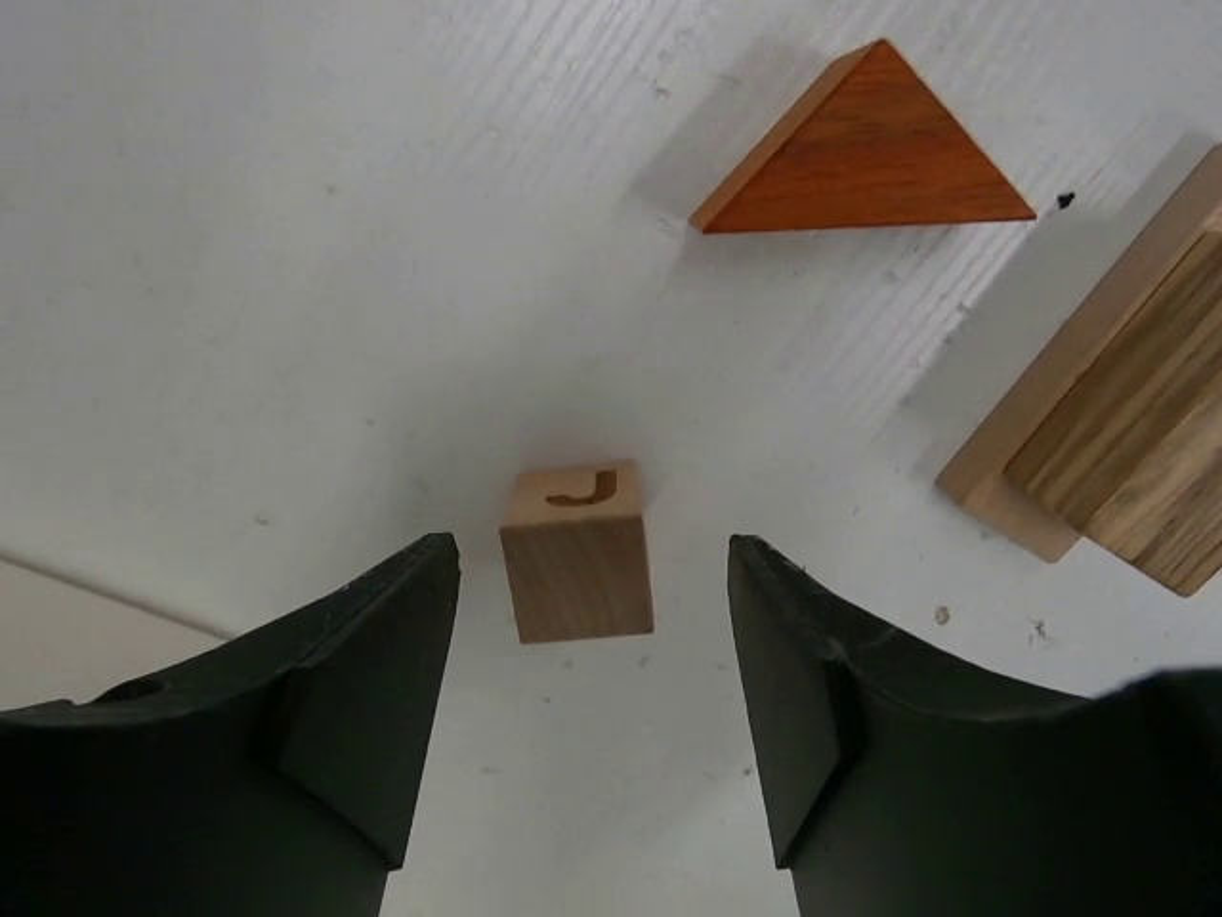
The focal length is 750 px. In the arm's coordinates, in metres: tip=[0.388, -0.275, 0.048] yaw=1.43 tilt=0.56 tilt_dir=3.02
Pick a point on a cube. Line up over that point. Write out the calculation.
Cube: pixel (575, 526)
Where the gripper would land: (587, 545)
Error right in the picture ≈ -0.003 m
Error up in the picture ≈ 0.005 m
Picture right, in the arm's axes = (cos(yaw), sin(yaw)) = (cos(1.43), sin(1.43)) = (0.140, 0.990)
Picture up, in the arm's axes = (-sin(yaw), cos(yaw)) = (-0.990, 0.140)
Move = error right × picture right + error up × picture up = -0.003 × (0.140, 0.990) + 0.005 × (-0.990, 0.140) = (-0.005, -0.002) m
Target = tip + move = (0.388, -0.275) + (-0.005, -0.002) = (0.383, -0.277) m
Length of the move = √((-0.005)² + (-0.002)²) = 0.005 m
Lined up already (within 0.02 m)? 0.005 < 0.02, so yes
